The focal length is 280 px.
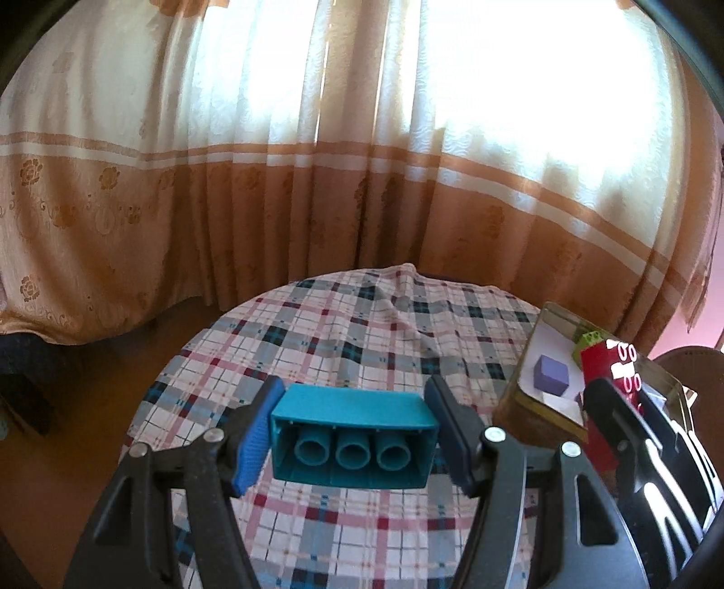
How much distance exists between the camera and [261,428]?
0.287 ft

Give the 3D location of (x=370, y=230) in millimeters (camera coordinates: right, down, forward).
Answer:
(39, -194, 653)

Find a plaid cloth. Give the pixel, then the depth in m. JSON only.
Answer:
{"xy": [344, 335], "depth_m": 0.294}

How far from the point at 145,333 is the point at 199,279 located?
38.3 centimetres

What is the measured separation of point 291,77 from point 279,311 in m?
0.666

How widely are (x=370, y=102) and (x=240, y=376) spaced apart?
1.916 feet

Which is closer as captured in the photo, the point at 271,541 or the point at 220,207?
the point at 271,541

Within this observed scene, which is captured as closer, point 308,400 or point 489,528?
point 489,528

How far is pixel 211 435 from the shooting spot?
7.3 centimetres

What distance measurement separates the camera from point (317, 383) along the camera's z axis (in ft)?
0.794

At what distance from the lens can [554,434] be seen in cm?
16.7

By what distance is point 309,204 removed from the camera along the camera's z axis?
27.14 inches

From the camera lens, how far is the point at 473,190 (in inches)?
19.72

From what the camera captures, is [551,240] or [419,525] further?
[551,240]

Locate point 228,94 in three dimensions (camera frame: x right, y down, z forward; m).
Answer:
(-0.418, -0.715, 0.638)

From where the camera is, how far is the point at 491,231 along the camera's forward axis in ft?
1.726

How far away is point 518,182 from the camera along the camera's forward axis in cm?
42.3

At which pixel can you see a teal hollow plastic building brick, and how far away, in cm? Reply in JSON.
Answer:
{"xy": [354, 441], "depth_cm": 8.9}

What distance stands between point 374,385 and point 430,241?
420 mm
